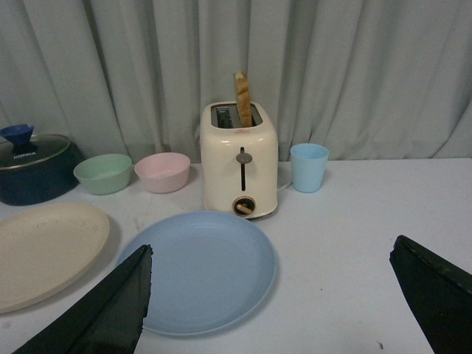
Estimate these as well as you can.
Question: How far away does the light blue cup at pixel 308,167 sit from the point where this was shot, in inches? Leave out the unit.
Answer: 22.5

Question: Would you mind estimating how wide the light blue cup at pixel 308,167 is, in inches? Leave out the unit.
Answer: 2.5

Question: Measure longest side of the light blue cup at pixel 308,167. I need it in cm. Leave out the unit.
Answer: 10.4

